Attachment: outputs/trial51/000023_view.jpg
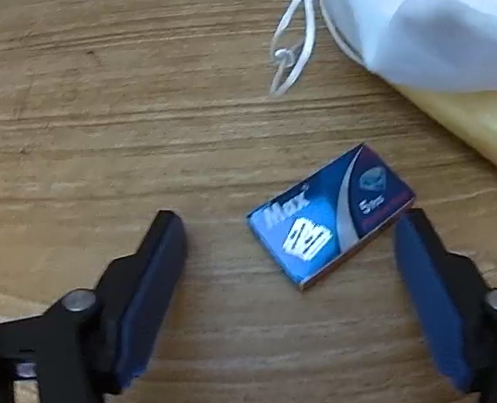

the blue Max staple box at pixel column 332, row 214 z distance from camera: 0.125 meters
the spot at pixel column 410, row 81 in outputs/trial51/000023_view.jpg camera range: 0.098 meters
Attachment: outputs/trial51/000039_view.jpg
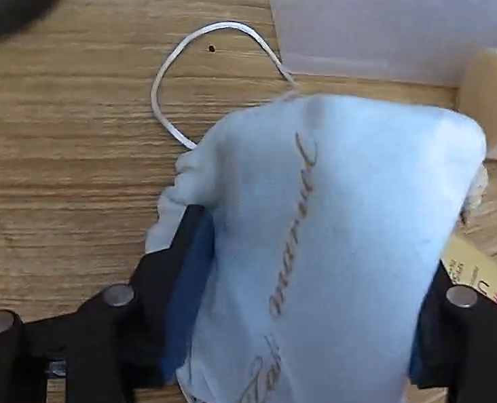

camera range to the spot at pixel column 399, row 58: 0.177 meters
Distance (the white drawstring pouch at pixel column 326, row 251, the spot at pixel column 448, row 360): 0.035 meters
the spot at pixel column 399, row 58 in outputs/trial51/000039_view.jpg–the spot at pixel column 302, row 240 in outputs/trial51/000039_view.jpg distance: 0.126 meters
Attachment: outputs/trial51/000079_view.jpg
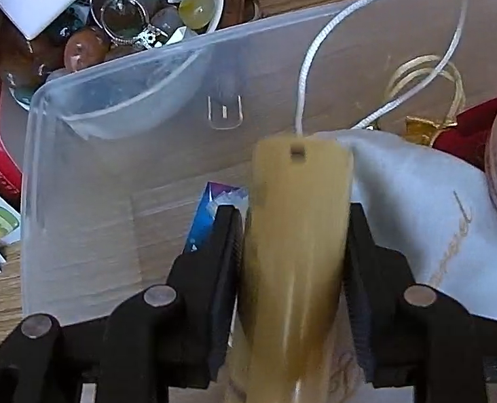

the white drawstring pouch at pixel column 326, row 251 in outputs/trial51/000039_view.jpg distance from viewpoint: 0.088 meters
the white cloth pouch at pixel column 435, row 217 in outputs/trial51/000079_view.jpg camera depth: 0.112 meters
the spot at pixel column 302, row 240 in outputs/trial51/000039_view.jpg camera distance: 0.092 meters
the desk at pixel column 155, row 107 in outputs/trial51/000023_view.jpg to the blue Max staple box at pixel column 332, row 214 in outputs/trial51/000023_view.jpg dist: 0.082 meters
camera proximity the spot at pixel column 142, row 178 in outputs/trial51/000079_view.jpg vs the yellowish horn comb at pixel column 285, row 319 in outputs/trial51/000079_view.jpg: the yellowish horn comb at pixel column 285, row 319 in outputs/trial51/000079_view.jpg
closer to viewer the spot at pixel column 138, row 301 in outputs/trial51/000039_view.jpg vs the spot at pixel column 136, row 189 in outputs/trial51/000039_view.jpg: the spot at pixel column 138, row 301 in outputs/trial51/000039_view.jpg
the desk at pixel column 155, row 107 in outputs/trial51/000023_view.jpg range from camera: 0.160 meters
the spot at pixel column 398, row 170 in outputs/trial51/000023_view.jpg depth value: 0.138 meters
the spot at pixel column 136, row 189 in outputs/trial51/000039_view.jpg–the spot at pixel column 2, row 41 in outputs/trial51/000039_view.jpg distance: 0.089 meters
